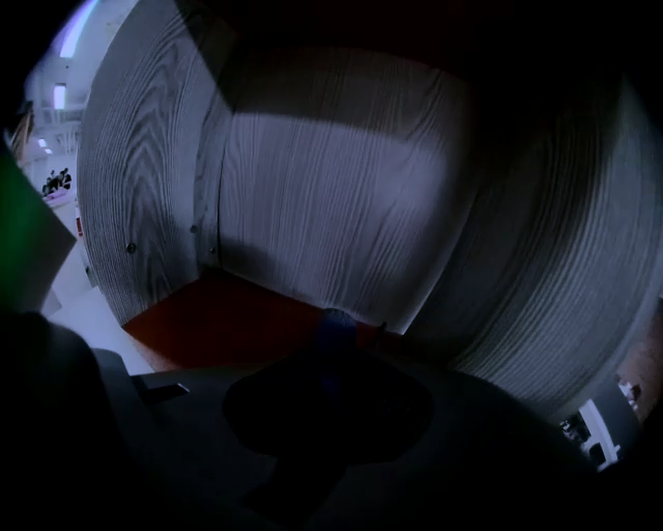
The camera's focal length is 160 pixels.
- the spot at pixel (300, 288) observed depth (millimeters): 165
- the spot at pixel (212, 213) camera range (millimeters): 141
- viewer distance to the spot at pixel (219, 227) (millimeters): 155
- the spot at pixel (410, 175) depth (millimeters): 102
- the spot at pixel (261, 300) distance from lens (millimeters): 157
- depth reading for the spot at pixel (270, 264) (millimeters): 161
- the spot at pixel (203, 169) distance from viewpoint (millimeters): 109
